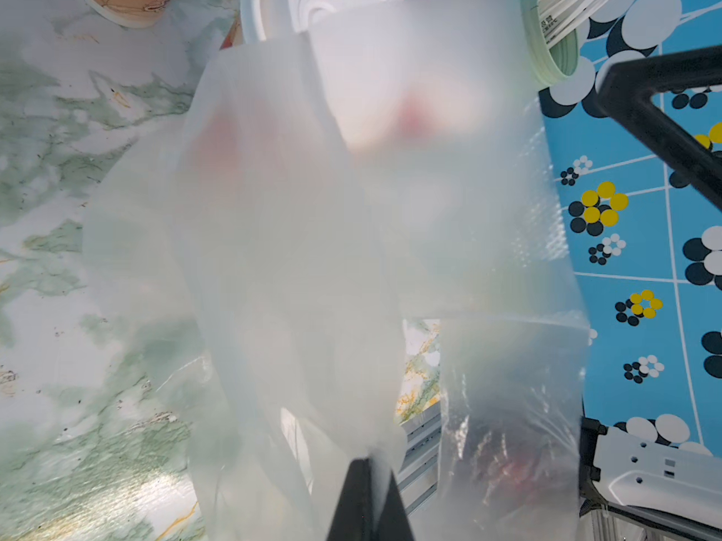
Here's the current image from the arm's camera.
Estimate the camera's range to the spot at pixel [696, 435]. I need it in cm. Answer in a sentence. The spot at pixel [696, 435] appears at a camera distance of 62.8 centimetres.
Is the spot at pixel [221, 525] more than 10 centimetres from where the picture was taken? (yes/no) yes
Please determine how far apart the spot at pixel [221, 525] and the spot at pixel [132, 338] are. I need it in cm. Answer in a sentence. As the crow flies, the spot at pixel [221, 525] to the spot at pixel [132, 338] is 14.0 centimetres.
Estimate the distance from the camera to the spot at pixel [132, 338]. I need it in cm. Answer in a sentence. The spot at pixel [132, 338] has a depth from the camera of 26.1 centimetres.
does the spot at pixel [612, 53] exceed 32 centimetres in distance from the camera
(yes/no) yes
